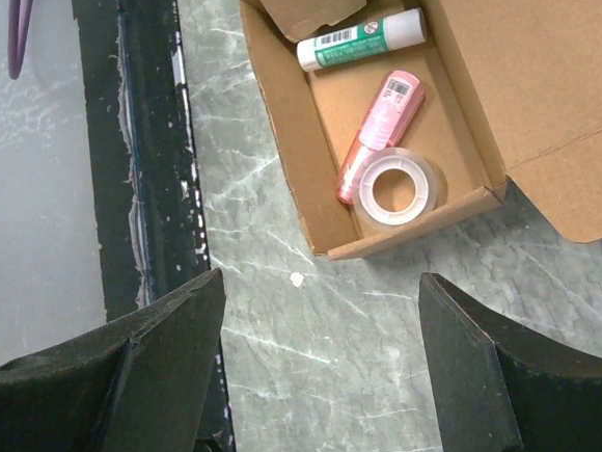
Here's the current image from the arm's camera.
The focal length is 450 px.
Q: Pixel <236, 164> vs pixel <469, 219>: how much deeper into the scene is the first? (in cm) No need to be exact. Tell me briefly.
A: Pixel <236, 164> sits deeper in the scene than pixel <469, 219>, by 9 cm.
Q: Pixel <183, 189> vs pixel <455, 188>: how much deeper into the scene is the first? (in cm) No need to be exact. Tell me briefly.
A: Pixel <183, 189> sits deeper in the scene than pixel <455, 188>, by 11 cm.
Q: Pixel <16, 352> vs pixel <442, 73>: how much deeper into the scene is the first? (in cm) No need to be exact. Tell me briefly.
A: Pixel <16, 352> sits deeper in the scene than pixel <442, 73>, by 20 cm.
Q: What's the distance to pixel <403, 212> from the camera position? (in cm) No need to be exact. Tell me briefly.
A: Along the camera's viewing axis, pixel <403, 212> is 26 cm out.
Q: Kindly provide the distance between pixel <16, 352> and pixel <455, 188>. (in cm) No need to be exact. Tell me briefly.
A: A straight line from pixel <16, 352> to pixel <455, 188> would be 44 cm long.
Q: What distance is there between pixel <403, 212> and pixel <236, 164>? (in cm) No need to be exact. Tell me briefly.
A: The vector from pixel <403, 212> to pixel <236, 164> has a length of 14 cm.
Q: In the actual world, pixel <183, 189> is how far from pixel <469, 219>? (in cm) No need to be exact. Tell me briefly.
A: The 3D distance between pixel <183, 189> and pixel <469, 219> comes to 22 cm.
